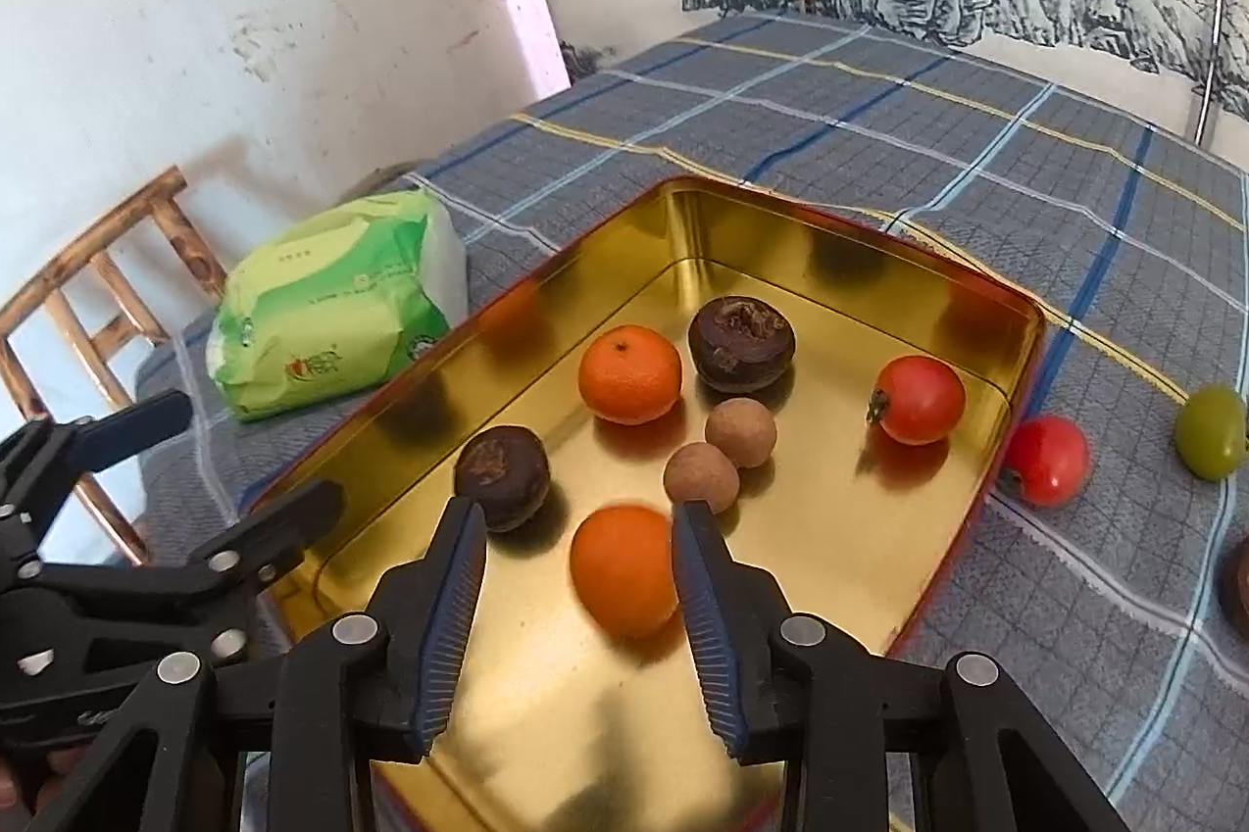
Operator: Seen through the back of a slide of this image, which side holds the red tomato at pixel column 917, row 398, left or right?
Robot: left
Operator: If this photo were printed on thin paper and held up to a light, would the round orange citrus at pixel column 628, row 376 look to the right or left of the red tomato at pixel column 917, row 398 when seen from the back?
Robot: right
